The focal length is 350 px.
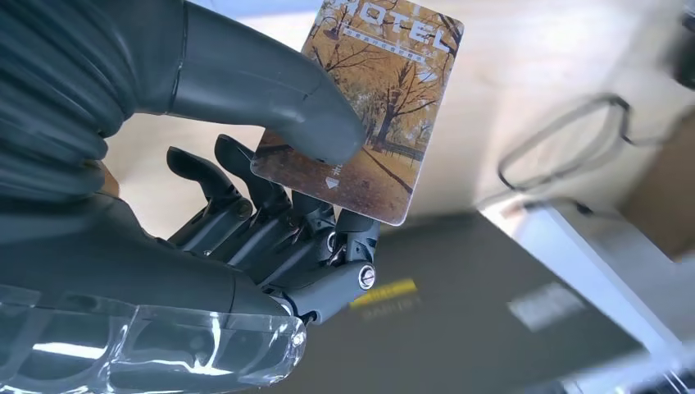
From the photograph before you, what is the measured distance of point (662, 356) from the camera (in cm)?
38.7
